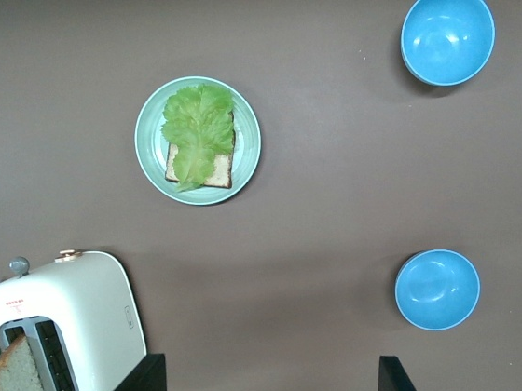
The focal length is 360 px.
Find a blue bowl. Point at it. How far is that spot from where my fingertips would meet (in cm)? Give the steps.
Where the fingertips would meet: pixel (273, 363), depth ~ 16.4 cm
Blue bowl: pixel (447, 34), depth ~ 55.0 cm
Forward = object depth - fingertip depth = 55.0 - 16.4 = 38.6 cm
Right of the fingertips ~ 24.3 cm
Down from the fingertips ~ -35.9 cm
Total distance = sqrt(forward**2 + right**2 + down**2) = sqrt(38.6**2 + 24.3**2 + (-35.9)**2) = 58.0 cm
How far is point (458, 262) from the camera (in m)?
0.580
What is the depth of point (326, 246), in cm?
61.0
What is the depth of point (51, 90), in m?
0.576
